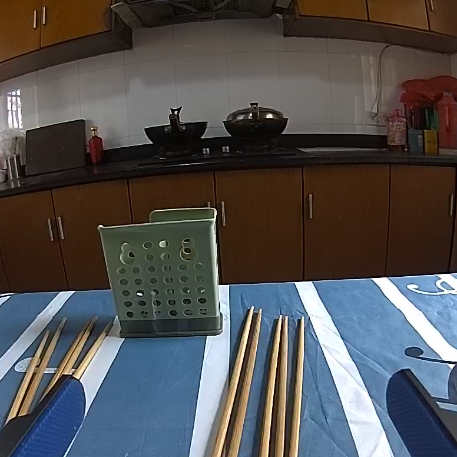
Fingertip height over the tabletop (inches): 6
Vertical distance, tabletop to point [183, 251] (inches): 4
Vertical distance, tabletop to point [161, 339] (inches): 0
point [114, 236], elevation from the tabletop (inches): 5
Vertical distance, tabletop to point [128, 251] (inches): 4
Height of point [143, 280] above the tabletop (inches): 3
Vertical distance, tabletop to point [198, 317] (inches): 1
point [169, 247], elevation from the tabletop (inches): 4
